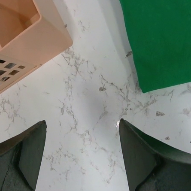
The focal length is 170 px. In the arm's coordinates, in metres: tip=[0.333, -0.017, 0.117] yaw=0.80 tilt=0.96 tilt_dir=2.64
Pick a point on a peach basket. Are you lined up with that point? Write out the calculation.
Peach basket: at (21, 38)
Where the gripper would land, going straight down: (108, 118)
Offset right in the image ≈ -0.079 m
Offset up in the image ≈ 0.095 m
Image right, in the arm's axes = (cos(yaw), sin(yaw)) = (cos(0.80), sin(0.80)) = (0.697, 0.717)
Image up, in the arm's axes = (-sin(yaw), cos(yaw)) = (-0.717, 0.697)
Move = offset right * image right + offset up * image up = -0.079 * (0.697, 0.717) + 0.095 * (-0.717, 0.697) = (-0.123, 0.010) m
Goal = tip + move = (0.333, -0.017) + (-0.123, 0.010) = (0.210, -0.007) m
Distance to move = sqrt((-0.123)^2 + 0.010^2) = 0.123 m
Lined up (within 0.02 m)? 0.123 >= 0.02, so no
